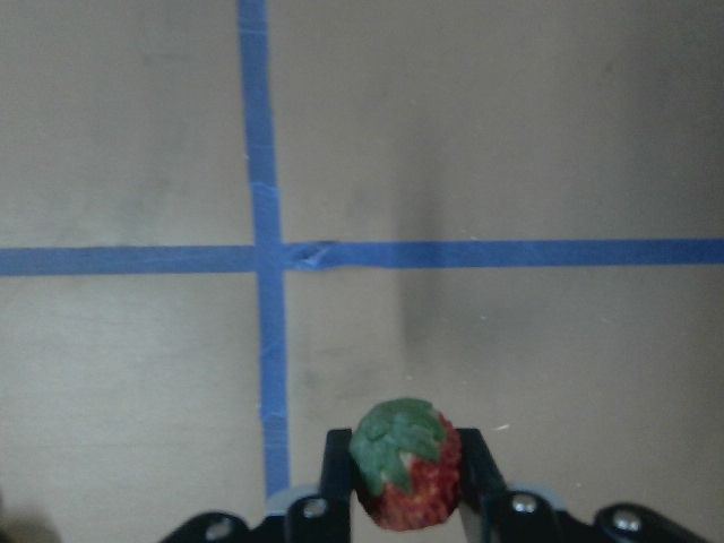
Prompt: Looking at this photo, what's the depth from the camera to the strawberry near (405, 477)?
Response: about 12.6cm

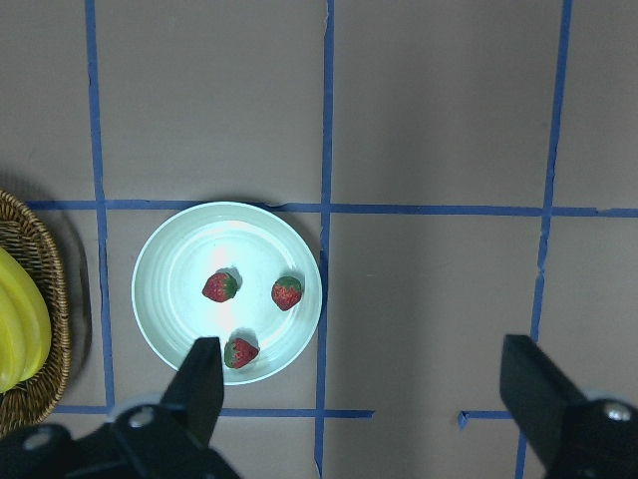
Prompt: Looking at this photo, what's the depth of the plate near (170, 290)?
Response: about 50.0cm

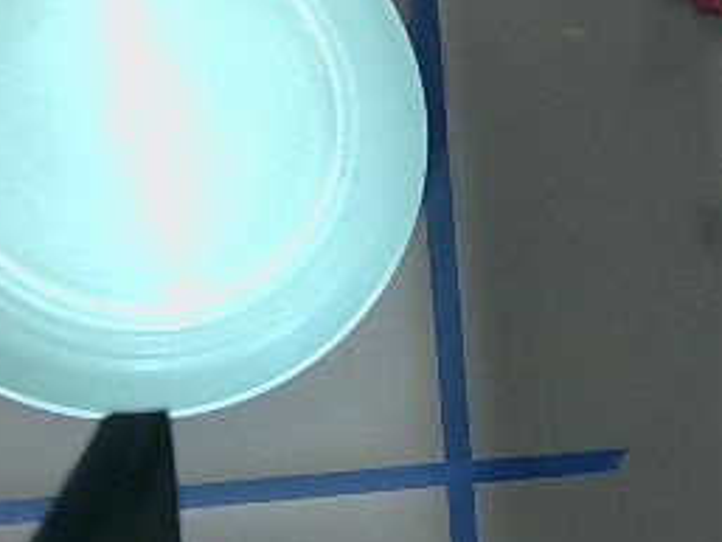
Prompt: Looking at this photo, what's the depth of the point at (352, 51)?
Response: about 42.3cm

